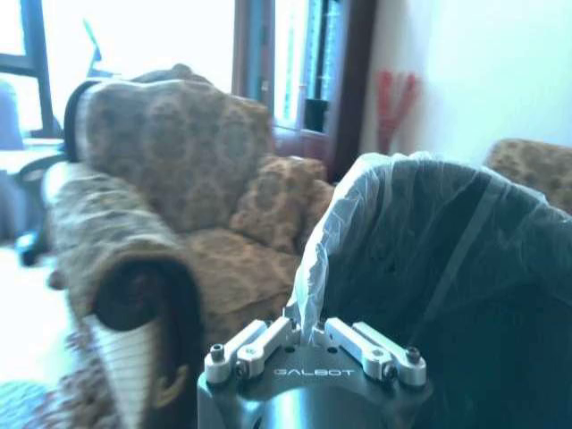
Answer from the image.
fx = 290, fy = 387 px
> Estimate the real-world distance between the spot at pixel (212, 66) and the spot at pixel (333, 117).
1.78 m.
> Distance of the spot at pixel (104, 89) from the lens?
1.20 m.
> Estimate, in the real 3D scene, the distance from the spot at pixel (7, 350) to the spot at pixel (259, 297).
1.26 m.
> Which of these two is further from the camera: the spot at pixel (333, 117), the spot at pixel (259, 297)?
The spot at pixel (333, 117).
> Compare the depth of the spot at pixel (237, 104) and the spot at pixel (212, 66). Which is farther?
The spot at pixel (212, 66).
> What's the z-distance of the spot at pixel (7, 350) from the camera?
1.35 m.
> The spot at pixel (260, 166) from the spot at pixel (237, 104), distance?
0.29 m.
